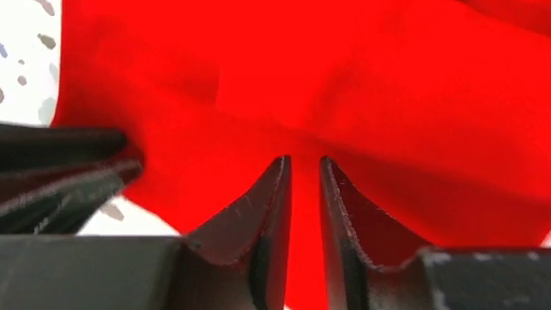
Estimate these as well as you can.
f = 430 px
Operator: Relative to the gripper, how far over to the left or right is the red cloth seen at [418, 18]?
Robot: 0.035 meters to the right
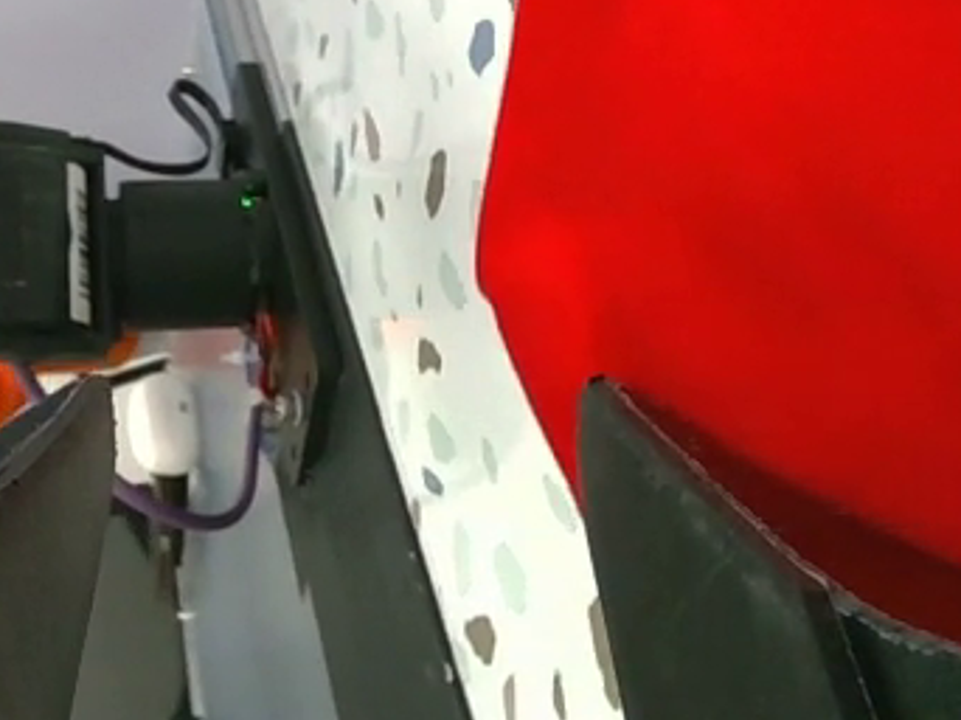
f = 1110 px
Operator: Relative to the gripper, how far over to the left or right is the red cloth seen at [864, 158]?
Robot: 0.056 meters to the right
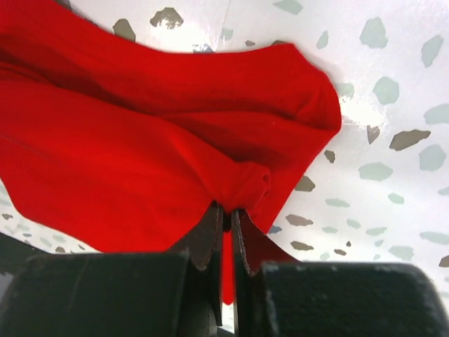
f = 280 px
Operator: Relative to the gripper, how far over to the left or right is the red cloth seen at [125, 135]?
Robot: 0.065 meters to the left
